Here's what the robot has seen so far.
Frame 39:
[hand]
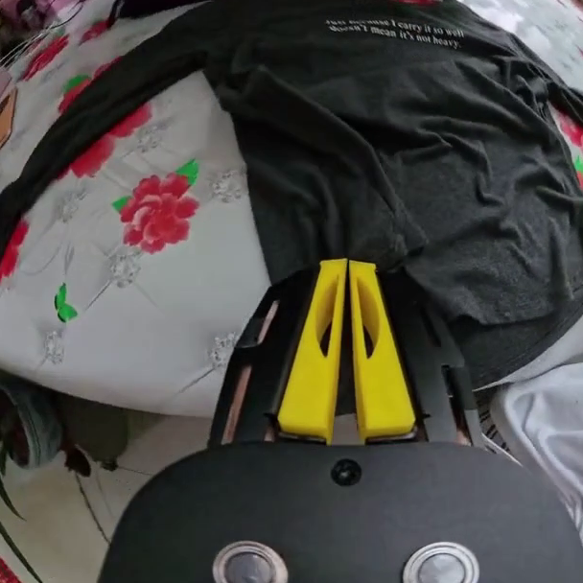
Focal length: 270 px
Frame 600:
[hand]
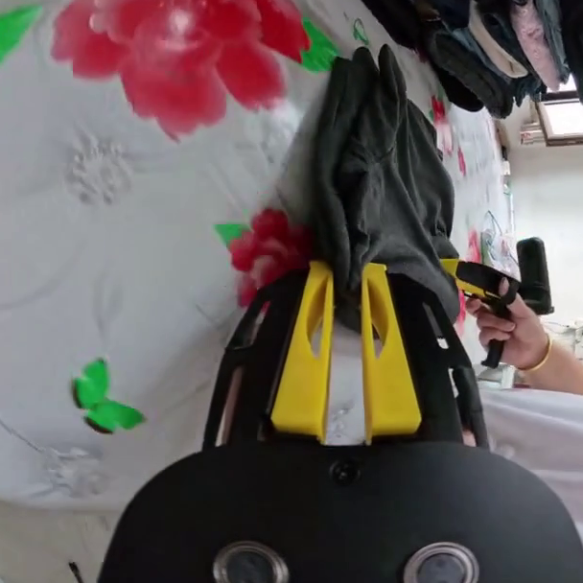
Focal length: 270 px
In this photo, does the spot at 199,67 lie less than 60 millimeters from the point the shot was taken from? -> No
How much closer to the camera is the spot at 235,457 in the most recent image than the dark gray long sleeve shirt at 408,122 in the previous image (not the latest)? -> 174 millimeters
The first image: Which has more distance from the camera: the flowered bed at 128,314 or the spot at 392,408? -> The flowered bed at 128,314
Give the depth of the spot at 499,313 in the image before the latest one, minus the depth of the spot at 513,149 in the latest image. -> -1594 millimeters
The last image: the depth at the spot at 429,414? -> About 60 millimeters
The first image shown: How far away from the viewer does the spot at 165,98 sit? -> About 257 millimeters
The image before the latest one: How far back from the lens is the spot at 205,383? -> About 220 millimeters
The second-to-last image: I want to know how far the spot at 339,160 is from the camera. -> About 226 millimeters
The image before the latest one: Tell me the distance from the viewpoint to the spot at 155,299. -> About 226 millimeters
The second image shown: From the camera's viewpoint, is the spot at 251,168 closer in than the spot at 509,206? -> Yes
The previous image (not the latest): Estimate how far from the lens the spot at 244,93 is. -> About 231 millimeters
